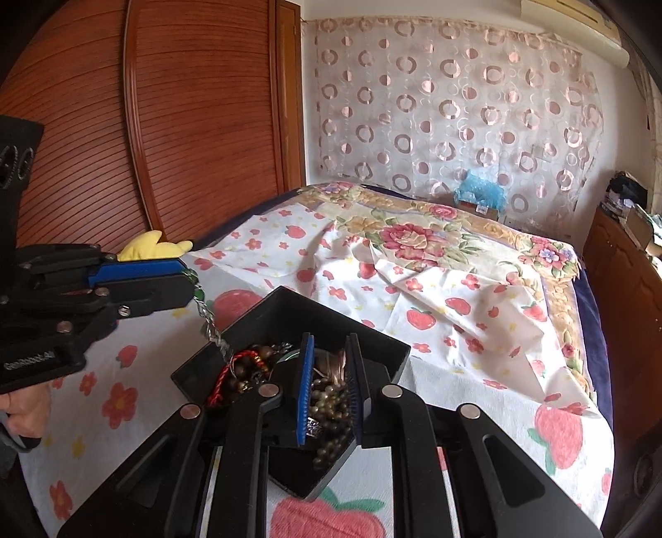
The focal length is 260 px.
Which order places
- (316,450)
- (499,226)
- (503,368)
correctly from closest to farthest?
(316,450) → (503,368) → (499,226)

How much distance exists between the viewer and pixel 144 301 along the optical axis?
0.092m

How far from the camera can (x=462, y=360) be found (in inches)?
19.69

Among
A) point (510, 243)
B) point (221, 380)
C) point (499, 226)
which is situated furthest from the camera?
point (499, 226)

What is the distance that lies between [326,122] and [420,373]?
2.167 metres

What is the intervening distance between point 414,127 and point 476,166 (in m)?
0.534

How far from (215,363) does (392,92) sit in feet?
6.546

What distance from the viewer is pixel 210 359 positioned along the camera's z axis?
181mm

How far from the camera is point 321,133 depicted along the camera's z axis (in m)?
1.940

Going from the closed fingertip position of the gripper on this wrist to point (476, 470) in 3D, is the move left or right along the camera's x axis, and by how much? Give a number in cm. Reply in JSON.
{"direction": "right", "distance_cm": 3.7}

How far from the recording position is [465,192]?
158.9 cm

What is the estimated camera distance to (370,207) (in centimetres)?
118.4

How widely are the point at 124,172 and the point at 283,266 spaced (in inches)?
25.82

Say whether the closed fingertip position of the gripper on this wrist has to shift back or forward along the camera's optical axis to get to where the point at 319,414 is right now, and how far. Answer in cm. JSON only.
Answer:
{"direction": "forward", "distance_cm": 2.6}

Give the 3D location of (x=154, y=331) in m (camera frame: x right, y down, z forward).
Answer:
(-0.218, 0.066, 0.256)

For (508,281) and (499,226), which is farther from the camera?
(499,226)

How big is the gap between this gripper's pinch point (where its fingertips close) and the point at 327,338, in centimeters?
8.4

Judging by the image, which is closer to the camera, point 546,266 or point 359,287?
point 359,287

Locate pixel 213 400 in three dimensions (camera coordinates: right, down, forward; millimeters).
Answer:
(-99, 103, 182)

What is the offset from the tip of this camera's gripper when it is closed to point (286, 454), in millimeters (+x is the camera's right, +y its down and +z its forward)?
(-33, 92, 23)

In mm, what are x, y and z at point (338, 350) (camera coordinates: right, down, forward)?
(7, 60, 209)

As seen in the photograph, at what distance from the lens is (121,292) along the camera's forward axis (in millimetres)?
85

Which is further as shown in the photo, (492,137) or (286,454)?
(492,137)

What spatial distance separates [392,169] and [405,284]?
1446 mm

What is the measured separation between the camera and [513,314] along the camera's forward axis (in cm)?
52.4

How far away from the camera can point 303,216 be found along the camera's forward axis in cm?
102.7

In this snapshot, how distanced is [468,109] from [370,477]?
1.960 metres
